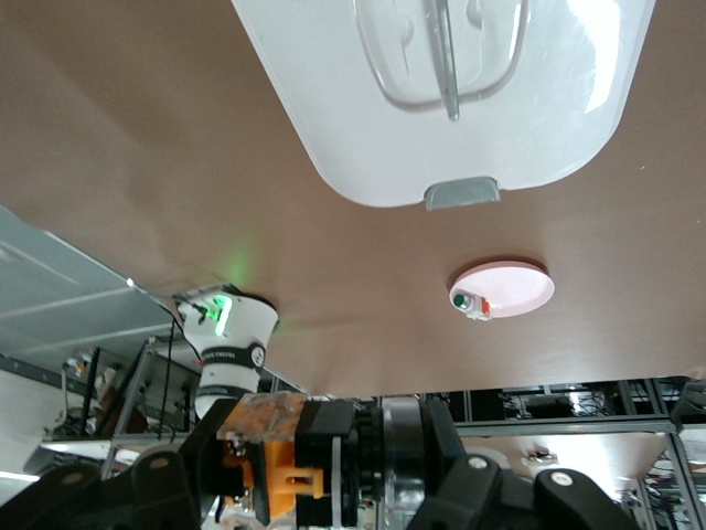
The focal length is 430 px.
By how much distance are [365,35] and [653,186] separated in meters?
0.483

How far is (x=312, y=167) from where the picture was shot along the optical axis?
0.563m

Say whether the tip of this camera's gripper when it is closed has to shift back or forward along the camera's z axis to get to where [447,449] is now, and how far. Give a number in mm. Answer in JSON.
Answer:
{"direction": "back", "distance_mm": 44}

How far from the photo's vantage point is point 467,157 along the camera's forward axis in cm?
34.2

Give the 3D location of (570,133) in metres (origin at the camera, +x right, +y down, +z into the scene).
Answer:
(0.160, -0.102, 0.316)

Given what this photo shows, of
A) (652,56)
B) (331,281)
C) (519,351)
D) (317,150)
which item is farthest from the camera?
(519,351)

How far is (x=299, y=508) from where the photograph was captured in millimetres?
123

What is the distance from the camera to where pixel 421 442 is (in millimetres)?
126

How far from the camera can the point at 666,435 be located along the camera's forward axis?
164.4 centimetres

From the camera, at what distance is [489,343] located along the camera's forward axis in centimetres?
101.1

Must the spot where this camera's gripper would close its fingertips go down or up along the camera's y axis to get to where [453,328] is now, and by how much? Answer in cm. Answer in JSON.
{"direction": "down", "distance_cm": 6.8}

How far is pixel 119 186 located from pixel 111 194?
30 millimetres

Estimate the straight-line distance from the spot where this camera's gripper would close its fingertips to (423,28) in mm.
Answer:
236

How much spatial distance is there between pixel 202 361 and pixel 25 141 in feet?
1.621

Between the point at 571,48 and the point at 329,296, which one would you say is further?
the point at 329,296

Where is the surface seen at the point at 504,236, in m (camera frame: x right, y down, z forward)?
(0.230, -0.051, 0.664)

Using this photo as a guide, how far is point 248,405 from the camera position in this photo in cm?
14.2

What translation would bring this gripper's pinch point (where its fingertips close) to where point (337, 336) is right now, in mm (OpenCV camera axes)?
(-36, 96, 858)

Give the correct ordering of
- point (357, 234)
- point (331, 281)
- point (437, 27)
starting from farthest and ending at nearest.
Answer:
point (331, 281), point (357, 234), point (437, 27)

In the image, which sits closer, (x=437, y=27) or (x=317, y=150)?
(x=437, y=27)

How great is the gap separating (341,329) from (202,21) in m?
0.701

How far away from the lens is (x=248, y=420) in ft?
0.438

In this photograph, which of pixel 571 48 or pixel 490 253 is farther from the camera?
pixel 490 253

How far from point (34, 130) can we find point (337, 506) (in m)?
0.628

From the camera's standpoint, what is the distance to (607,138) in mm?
320

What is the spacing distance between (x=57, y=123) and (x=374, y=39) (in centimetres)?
46.1

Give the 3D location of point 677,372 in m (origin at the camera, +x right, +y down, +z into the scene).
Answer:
(0.828, 0.265, 1.092)
